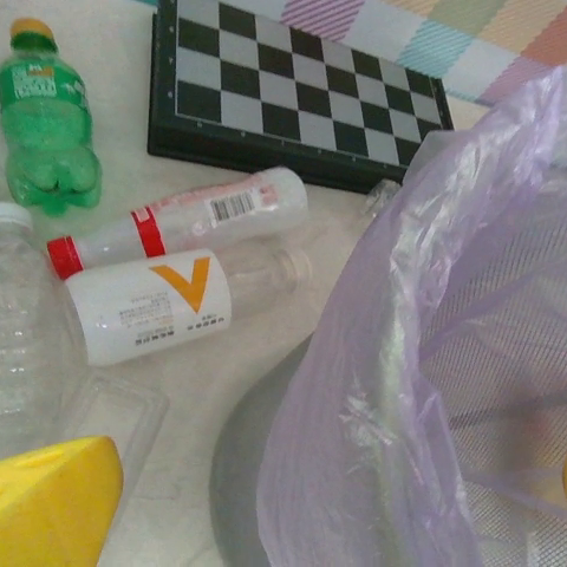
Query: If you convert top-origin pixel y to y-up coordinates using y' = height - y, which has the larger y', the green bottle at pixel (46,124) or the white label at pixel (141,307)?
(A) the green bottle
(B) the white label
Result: A
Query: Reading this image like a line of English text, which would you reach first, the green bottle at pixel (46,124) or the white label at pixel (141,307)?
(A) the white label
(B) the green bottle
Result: B
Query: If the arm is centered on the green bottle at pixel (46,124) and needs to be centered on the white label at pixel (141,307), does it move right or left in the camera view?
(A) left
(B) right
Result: B
